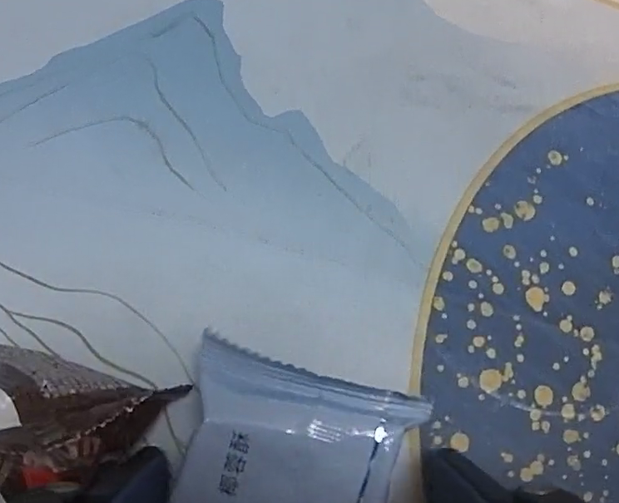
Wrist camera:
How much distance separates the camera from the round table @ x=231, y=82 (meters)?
0.208 m.
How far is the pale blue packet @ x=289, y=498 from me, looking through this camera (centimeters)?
Around 13.6 cm.
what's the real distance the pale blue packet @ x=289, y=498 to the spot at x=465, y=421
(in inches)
Around 2.3 in.
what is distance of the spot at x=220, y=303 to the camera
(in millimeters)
About 180 mm from the camera.
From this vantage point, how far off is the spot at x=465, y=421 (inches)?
It's roughly 6.5 in from the lens.
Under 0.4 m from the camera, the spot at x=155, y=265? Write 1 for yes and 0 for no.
1
